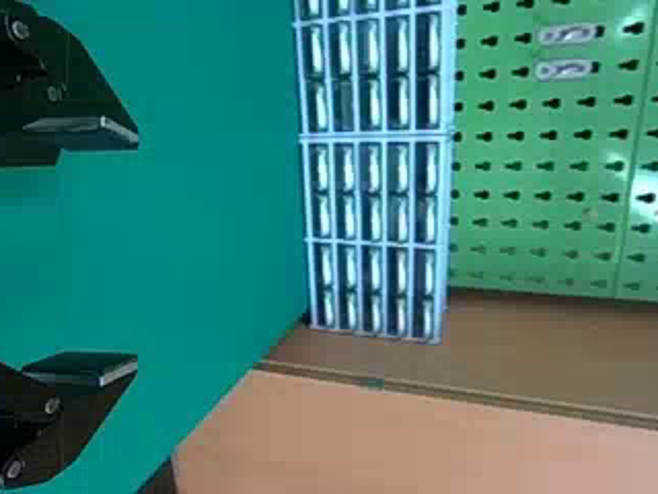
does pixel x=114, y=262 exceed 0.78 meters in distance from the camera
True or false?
false
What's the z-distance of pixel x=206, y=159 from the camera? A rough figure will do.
~48 centimeters
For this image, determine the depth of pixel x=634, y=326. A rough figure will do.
~75 centimeters
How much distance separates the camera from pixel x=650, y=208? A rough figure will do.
~70 centimeters
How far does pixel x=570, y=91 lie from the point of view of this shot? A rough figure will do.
~69 centimeters
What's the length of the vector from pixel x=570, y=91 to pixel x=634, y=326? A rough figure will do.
~41 centimeters
